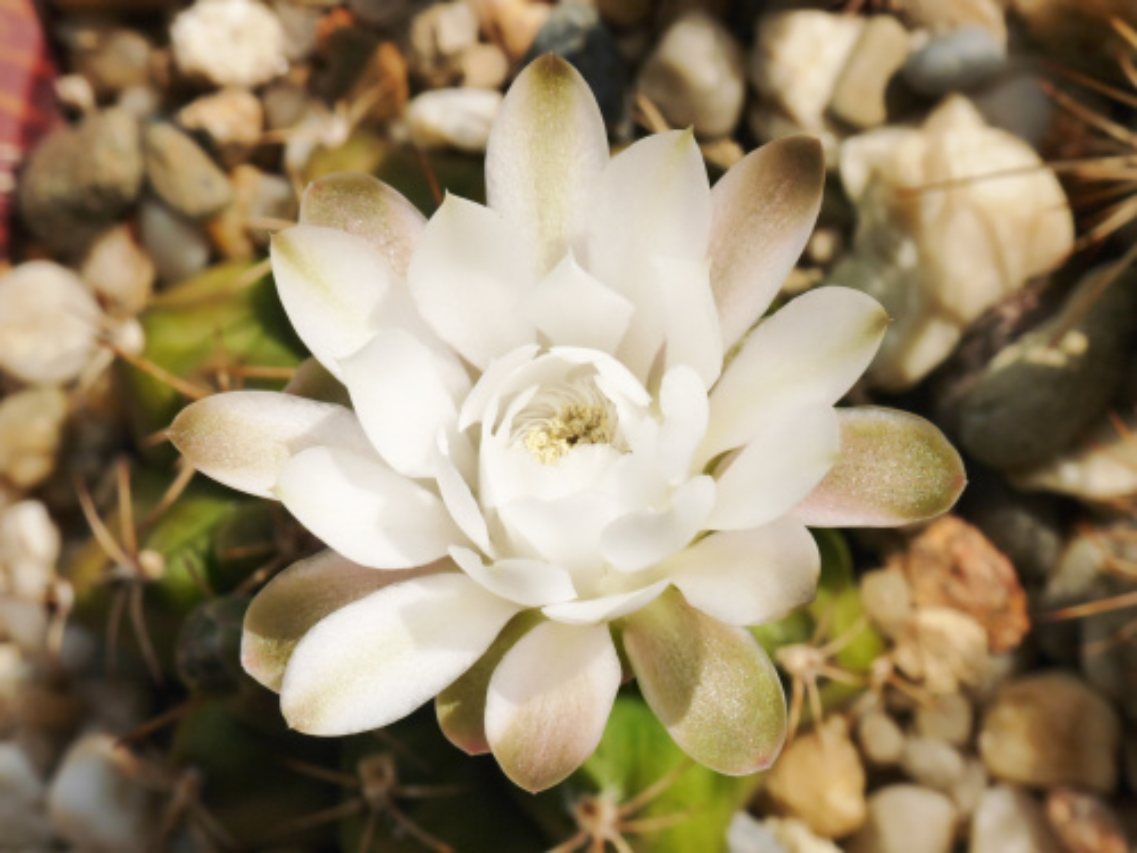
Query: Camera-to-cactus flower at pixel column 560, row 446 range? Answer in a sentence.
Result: Its depth is about 12.3 cm.
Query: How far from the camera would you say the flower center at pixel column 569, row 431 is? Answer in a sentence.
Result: Its depth is about 12.5 cm.
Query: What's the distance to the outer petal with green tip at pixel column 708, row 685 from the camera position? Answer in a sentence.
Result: I'd estimate 11.7 cm.
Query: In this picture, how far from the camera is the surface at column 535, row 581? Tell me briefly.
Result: 11.1 cm.
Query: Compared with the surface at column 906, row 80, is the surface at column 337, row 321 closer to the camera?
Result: Yes.
